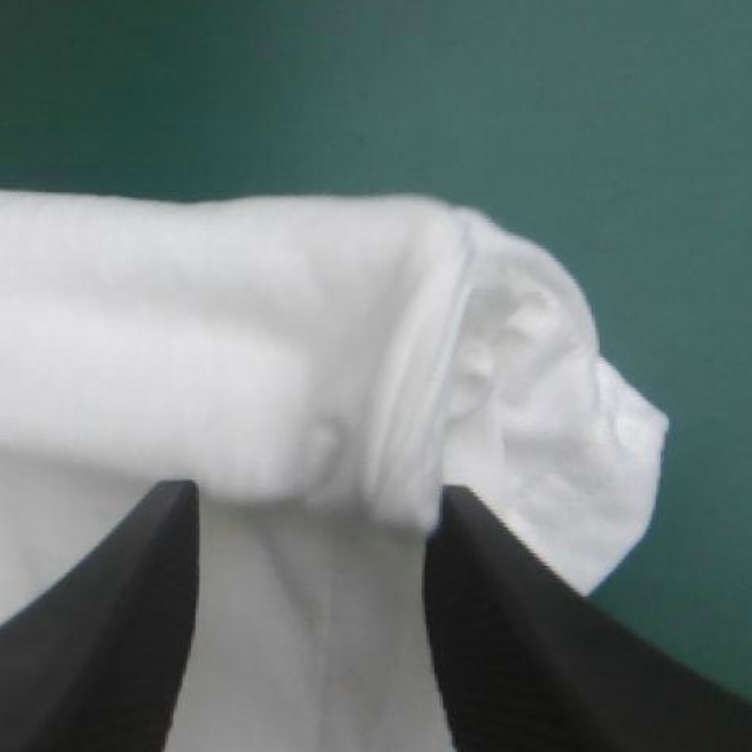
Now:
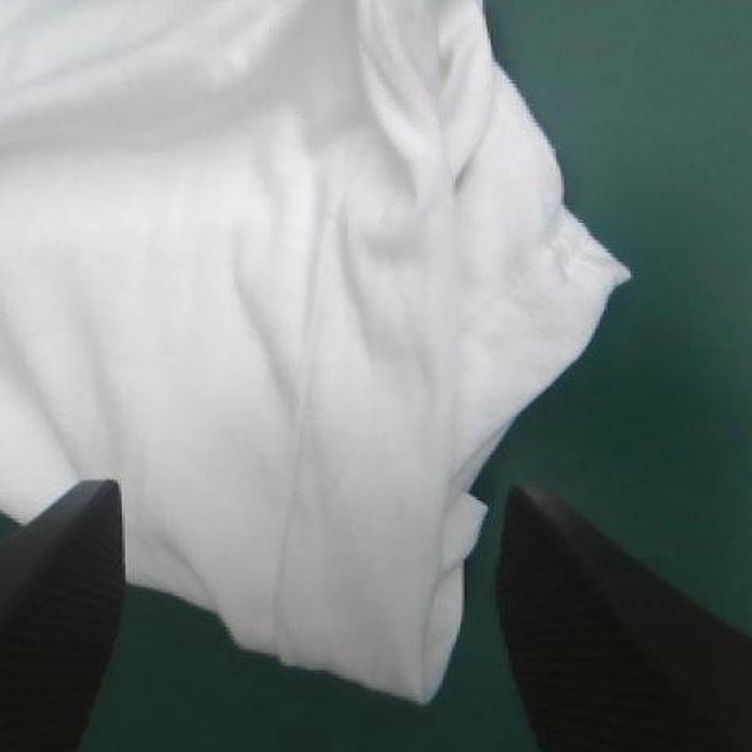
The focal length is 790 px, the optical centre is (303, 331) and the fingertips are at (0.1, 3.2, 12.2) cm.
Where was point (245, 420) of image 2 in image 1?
[250, 637]
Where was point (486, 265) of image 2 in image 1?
[536, 430]
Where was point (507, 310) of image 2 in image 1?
[561, 485]
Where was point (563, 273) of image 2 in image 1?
[618, 442]
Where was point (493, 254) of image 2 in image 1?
[545, 424]
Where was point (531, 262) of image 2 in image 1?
[587, 437]
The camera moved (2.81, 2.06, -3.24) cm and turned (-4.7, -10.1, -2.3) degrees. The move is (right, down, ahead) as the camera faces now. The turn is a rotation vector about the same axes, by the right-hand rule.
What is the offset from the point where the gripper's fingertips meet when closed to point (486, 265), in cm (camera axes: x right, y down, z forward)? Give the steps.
Match in image 1: (536, 430)
Lens distortion: small
With the camera's turn undone = (536, 430) rotated by (4.7, 10.1, 2.3) degrees = (692, 382)
Disparity in x = 692 - 486 = 206 px
Pixels from centre = 692 - 303 = 389 px
Depth = (focal length * move right - pixels from centre * move ahead) / disparity = (790 * 2.81 - 389 * (-3.24)) / 206 = (2219.9 - (-1260.36)) / 206 = 3480.26 / 206 = 16.9 cm
Right of the camera = (x - centre x) * depth / focal length = (486 - 303) * 16.9 / 790 = 3.9 cm
Down from the camera = (y - centre y) * depth / focal length = (265 - 331) * 16.9 / 790 = -1.4 cm
From the fingertips = (right, down, depth) - fingertips = (3.9, -1.4, 16.9) - (0.1, 3.2, 12.2) = (3.8, -4.6, 4.7) cm
Would the fingertips close on that exact spot? no
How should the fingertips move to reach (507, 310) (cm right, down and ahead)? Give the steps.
Match in image 1: (561, 485)
Lens distortion: small
With the camera's turn undone = (561, 485) rotated by (4.7, 10.1, 2.3) degrees = (716, 441)
Disparity in x = 716 - 507 = 209 px
Pixels from centre = 716 - 303 = 413 px
Depth = (focal length * move right - pixels from centre * move ahead) / disparity = (790 * 2.81 - 413 * (-3.24)) / 209 = (2219.9 - (-1338.12)) / 209 = 3558.02 / 209 = 17.0 cm
Right of the camera = (x - centre x) * depth / focal length = (507 - 303) * 17.0 / 790 = 4.4 cm
Down from the camera = (y - centre y) * depth / focal length = (310 - 331) * 17.0 / 790 = -0.5 cm
From the fingertips = (right, down, depth) - fingertips = (4.4, -0.5, 17.0) - (0.1, 3.2, 12.2) = (4.3, -3.7, 4.8) cm
Would the fingertips close on that exact spot? no
